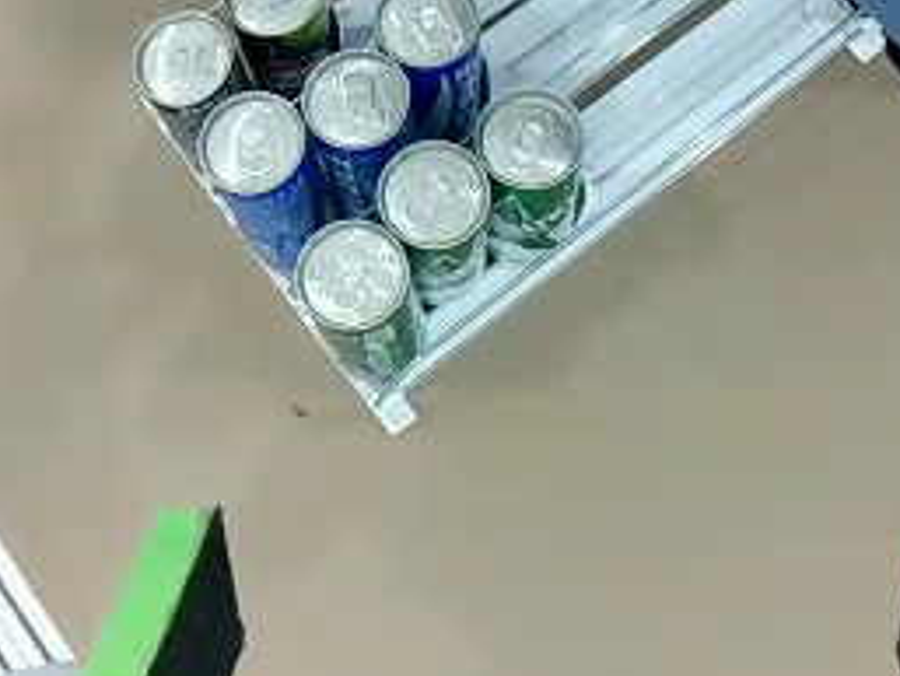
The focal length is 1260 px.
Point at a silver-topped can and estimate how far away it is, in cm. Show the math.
Position in the image: (435, 183)
Endpoints: (399, 238), (487, 195)
Size in pixels = √((487 - 399)² + (238 - 195)²) = 98 px
Real size ≈ 4.5 cm
Distance = focal length × real size / size in pixels = 1260 × 4.5 / 98 = 57.9 cm
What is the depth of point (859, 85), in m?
0.754
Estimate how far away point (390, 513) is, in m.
0.669
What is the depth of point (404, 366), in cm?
67.8
